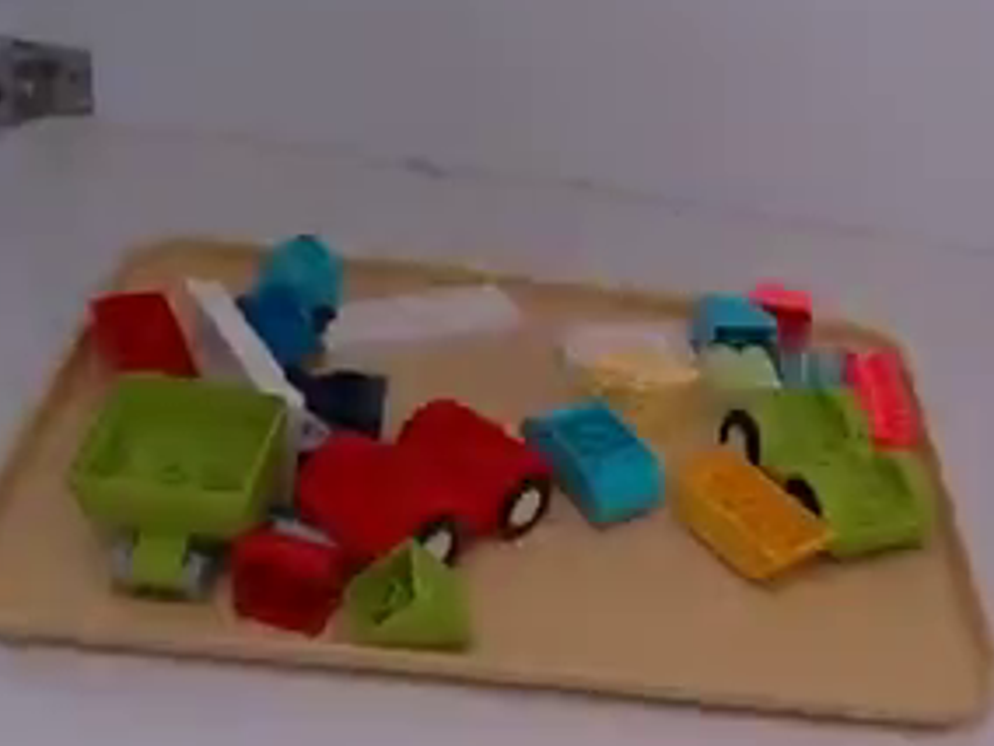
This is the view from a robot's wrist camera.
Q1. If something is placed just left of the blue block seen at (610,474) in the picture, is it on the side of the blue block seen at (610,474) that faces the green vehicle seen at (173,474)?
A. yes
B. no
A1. A. yes

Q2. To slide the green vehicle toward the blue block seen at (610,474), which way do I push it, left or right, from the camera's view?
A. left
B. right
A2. B. right

